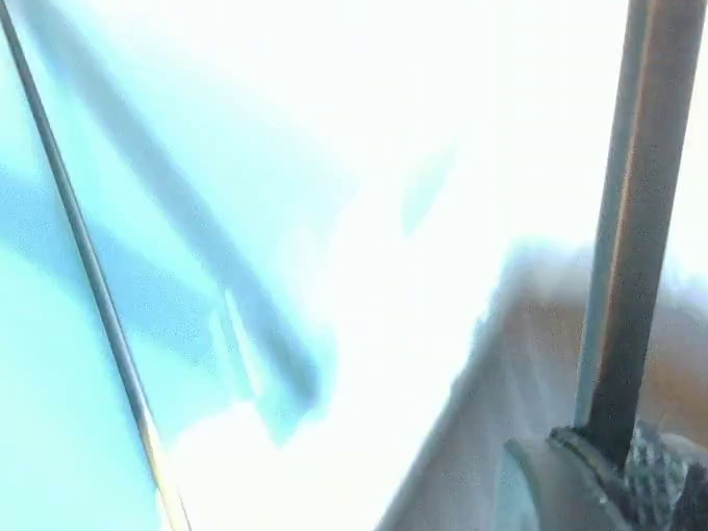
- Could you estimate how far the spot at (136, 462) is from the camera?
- approximately 326 millimetres
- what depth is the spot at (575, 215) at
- approximately 368 millimetres
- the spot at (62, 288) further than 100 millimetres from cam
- yes
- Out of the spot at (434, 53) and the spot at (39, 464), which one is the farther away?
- the spot at (434, 53)
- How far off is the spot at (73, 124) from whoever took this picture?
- approximately 373 millimetres
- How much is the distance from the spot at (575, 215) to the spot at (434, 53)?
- approximately 87 millimetres
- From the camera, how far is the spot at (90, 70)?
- approximately 382 millimetres
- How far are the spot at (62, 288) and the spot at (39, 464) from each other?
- approximately 67 millimetres
